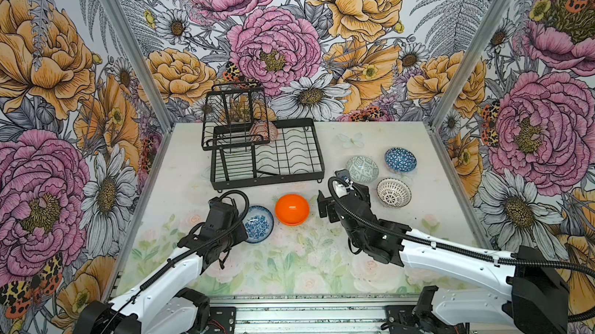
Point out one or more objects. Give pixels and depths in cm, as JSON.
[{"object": "dark blue patterned bowl", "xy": [400, 160], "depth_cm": 109.0}]
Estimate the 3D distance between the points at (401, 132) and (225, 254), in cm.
89.0
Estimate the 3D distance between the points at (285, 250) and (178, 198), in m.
0.432
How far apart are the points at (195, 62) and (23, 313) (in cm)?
83.5
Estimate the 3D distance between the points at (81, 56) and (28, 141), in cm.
27.9
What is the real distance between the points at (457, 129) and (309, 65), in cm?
64.5
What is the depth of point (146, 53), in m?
1.013
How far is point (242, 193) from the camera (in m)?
0.758
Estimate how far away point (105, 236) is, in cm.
85.3
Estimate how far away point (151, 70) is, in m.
1.063
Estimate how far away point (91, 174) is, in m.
0.794
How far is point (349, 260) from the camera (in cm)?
86.5
